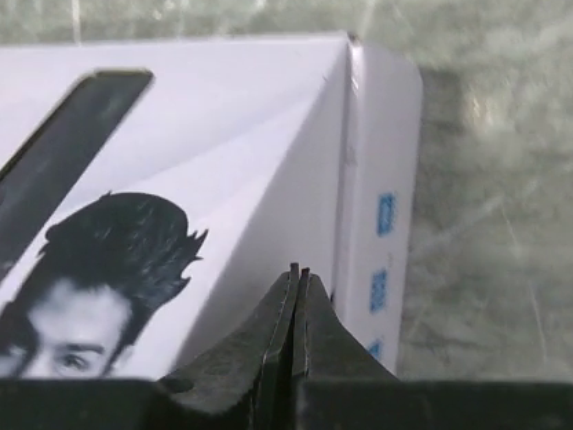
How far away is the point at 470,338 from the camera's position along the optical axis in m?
0.22

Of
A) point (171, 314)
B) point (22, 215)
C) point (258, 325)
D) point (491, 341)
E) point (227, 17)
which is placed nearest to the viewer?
point (258, 325)

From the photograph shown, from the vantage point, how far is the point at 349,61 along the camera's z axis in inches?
7.05

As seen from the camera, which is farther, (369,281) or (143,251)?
(369,281)

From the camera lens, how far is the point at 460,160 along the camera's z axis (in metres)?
0.22

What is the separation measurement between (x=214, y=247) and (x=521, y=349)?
0.14 meters

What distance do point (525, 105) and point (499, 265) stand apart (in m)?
0.06

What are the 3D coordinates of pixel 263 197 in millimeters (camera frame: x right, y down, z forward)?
(-6, -5, 149)

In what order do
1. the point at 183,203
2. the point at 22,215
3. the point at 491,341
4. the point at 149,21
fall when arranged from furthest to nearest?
1. the point at 149,21
2. the point at 491,341
3. the point at 22,215
4. the point at 183,203

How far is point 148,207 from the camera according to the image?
0.533 ft

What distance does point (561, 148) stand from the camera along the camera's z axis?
0.20m

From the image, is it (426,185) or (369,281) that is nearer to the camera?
(369,281)

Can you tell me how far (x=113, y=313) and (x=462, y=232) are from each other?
14.2cm

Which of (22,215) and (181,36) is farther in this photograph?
(181,36)

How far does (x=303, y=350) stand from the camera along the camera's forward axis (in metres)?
0.09

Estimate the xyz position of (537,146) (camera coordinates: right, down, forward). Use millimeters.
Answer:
(96, -26, 202)

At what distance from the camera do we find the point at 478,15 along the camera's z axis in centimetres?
21.0

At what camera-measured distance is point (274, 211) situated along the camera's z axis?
153 mm

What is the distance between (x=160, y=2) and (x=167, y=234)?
7.72 inches

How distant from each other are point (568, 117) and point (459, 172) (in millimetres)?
46

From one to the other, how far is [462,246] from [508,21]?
90 mm

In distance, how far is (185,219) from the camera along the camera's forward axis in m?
0.15

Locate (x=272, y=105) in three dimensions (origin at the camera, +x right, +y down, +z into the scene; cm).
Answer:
(-0.4, -3.5, 17.2)
